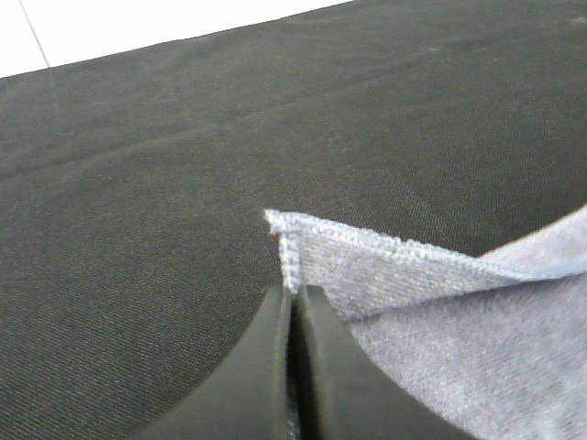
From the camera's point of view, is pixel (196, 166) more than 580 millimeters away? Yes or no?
No.
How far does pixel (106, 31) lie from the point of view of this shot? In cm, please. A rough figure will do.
66 centimeters.
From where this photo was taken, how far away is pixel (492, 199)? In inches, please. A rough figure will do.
13 inches.
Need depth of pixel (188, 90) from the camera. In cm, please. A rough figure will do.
53 centimeters.
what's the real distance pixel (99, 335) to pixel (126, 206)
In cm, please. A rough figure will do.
12 centimeters.
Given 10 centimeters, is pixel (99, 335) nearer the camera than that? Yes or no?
No.
